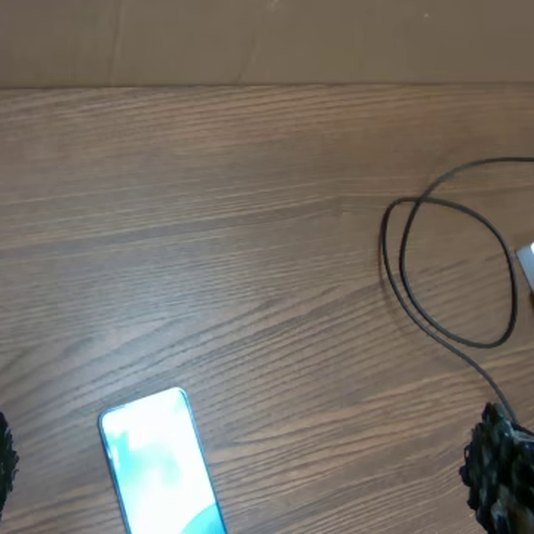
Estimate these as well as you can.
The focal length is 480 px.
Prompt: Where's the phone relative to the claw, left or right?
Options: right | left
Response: left

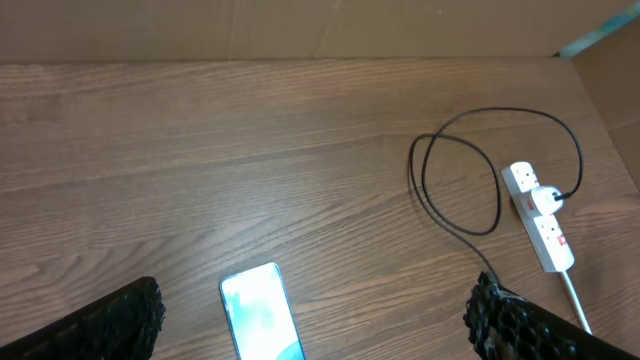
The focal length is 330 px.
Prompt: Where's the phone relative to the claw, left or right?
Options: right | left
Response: left

